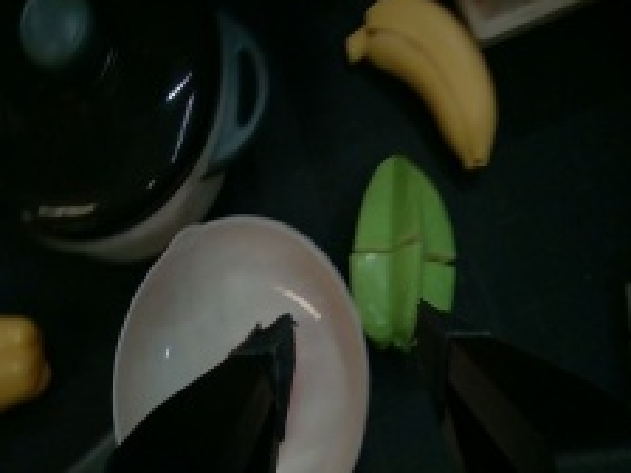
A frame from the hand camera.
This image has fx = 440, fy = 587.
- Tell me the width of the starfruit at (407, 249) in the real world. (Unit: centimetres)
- 5.0 cm, roughly.
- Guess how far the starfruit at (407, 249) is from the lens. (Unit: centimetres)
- Maybe 20.2 cm.
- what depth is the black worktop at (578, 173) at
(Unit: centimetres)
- The black worktop at (578, 173) sits about 25.3 cm away.
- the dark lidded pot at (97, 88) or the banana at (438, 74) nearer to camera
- I'd say the dark lidded pot.
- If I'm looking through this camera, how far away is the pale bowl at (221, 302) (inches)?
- 9.1 in or so.
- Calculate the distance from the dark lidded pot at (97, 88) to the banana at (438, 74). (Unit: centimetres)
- Close to 16.2 cm.
